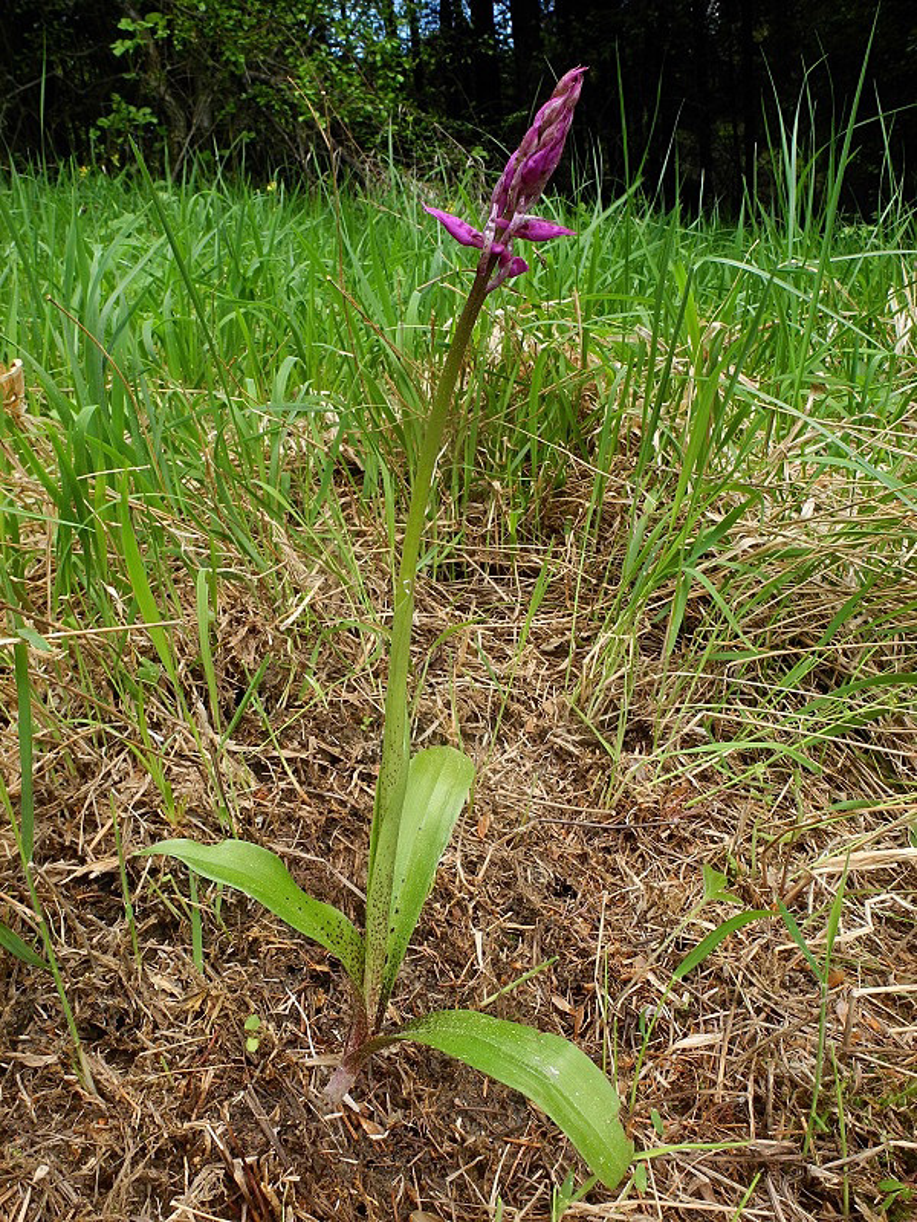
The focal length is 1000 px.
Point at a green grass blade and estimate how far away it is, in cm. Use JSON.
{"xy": [25, 747], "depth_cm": 27.1}
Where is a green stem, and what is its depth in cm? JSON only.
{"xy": [401, 662], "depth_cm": 27.9}
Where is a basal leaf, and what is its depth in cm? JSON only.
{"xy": [422, 842], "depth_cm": 32.4}
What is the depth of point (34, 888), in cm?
30.7
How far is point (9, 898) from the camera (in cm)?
30.4
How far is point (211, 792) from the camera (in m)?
0.35
